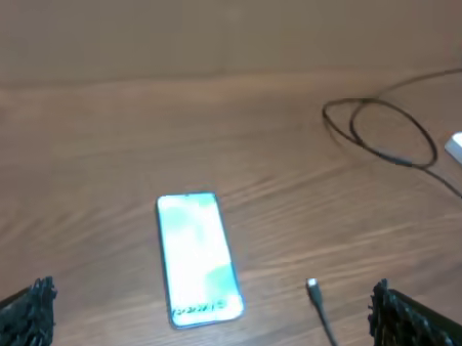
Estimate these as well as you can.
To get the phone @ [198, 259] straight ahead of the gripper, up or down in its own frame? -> Move down.
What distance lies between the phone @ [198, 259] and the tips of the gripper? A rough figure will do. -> I estimate 280 millimetres.
